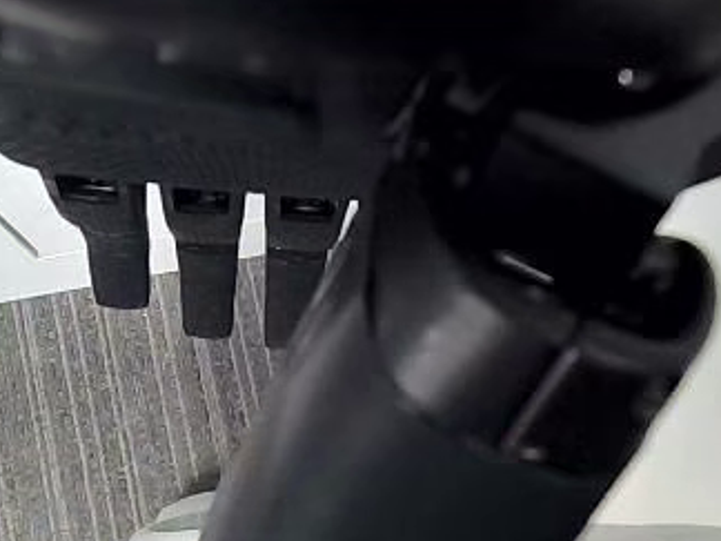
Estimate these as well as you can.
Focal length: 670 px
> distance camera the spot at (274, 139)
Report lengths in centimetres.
The spot at (274, 139) sits about 6.5 centimetres away.
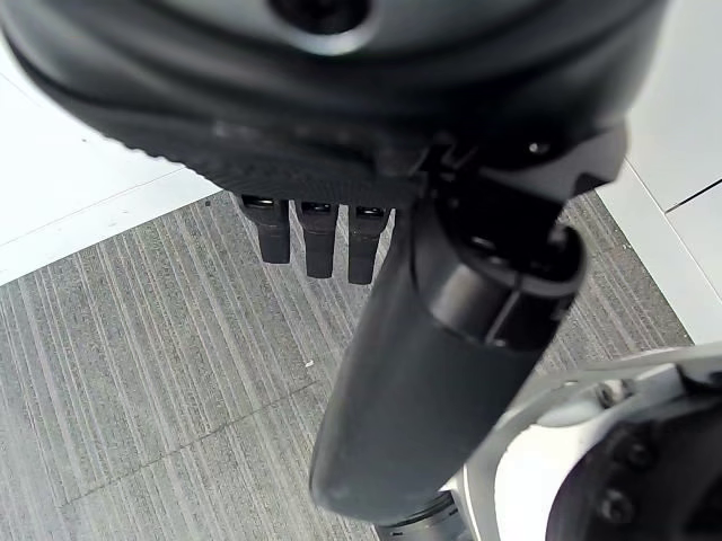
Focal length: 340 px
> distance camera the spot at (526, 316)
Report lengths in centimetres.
The spot at (526, 316) sits about 4.8 centimetres away.
